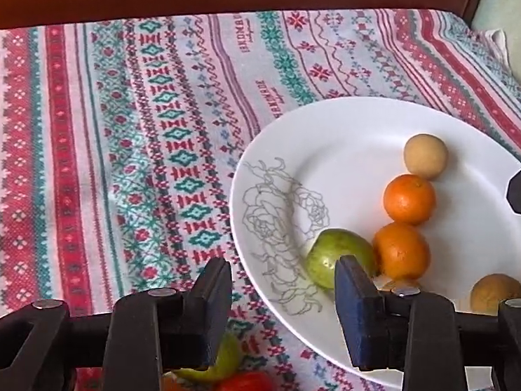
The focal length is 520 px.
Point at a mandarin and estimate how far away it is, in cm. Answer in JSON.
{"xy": [402, 249], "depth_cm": 24.5}
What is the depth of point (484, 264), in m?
0.277
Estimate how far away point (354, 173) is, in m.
0.313
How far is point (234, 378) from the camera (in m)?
0.201
